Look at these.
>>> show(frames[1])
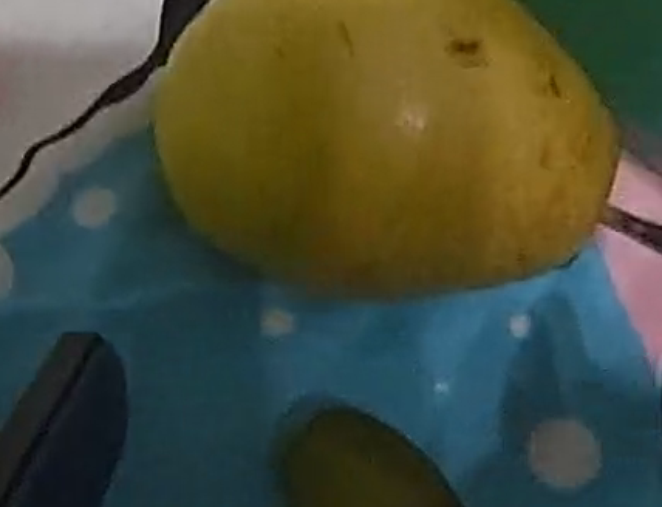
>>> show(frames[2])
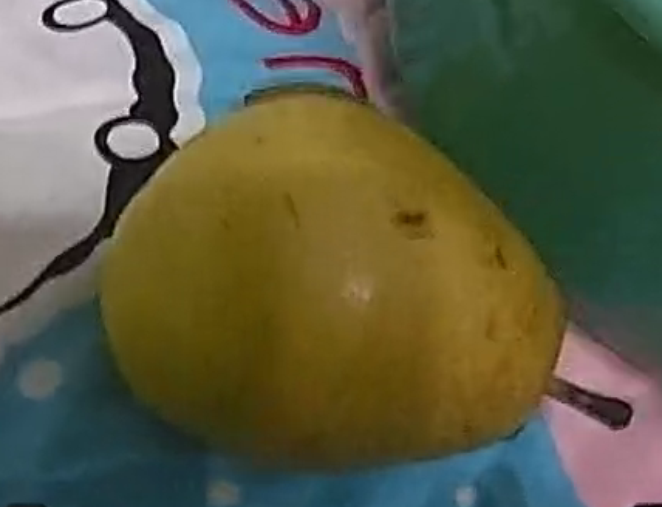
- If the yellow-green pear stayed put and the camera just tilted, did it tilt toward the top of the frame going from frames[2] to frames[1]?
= no
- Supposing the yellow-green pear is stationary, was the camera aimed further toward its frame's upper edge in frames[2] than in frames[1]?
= yes
